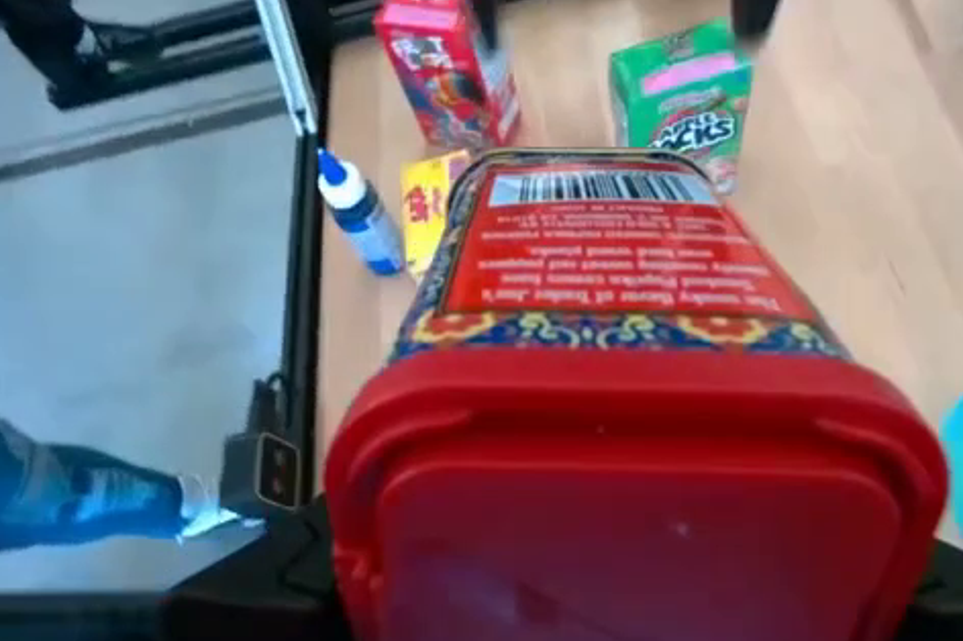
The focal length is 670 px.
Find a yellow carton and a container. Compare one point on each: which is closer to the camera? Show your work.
Yellow carton: at (429, 176), depth ≈ 37.0 cm
Container: at (633, 482), depth ≈ 4.6 cm
Depths: 4.6 < 37.0
Answer: container
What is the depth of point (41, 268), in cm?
179.6
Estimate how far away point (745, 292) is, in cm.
6.0
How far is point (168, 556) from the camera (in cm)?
135.1
